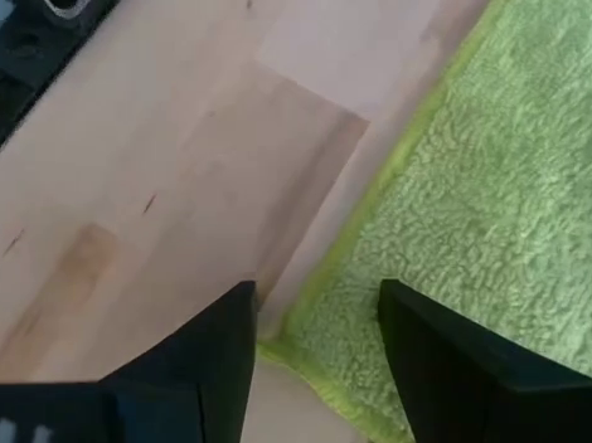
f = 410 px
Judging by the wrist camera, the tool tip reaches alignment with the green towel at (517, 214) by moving up.
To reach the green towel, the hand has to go right.
